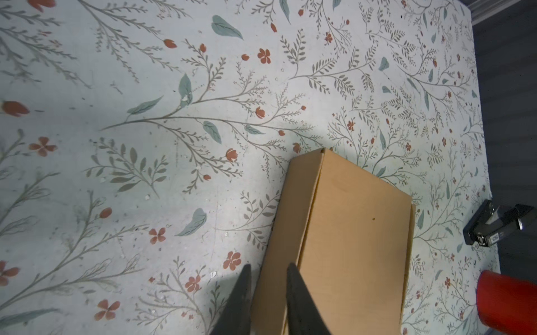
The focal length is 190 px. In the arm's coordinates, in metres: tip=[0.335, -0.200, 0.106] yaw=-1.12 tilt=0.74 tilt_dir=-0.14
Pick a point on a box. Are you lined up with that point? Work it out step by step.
Box: at (355, 240)
Spot straight below the gripper: (224, 236)
Gap right in the image ≈ 0.100 m
Gap up in the image ≈ -0.002 m
Image right, in the arm's axes = (cos(yaw), sin(yaw)) = (cos(-1.12), sin(-1.12)) = (0.436, -0.900)
Image up, in the arm's axes = (-sin(yaw), cos(yaw)) = (0.900, 0.436)
Move = gap right × image right + gap up × image up = 0.100 × (0.436, -0.900) + (-0.002) × (0.900, 0.436) = (0.042, -0.091) m
Goal = tip + move = (0.335, -0.200) + (0.042, -0.091) = (0.377, -0.291) m
Distance to move = √(0.042² + (-0.091)²) = 0.100 m
Lined up (within 0.02 m)? 0.100 ≥ 0.02, so no
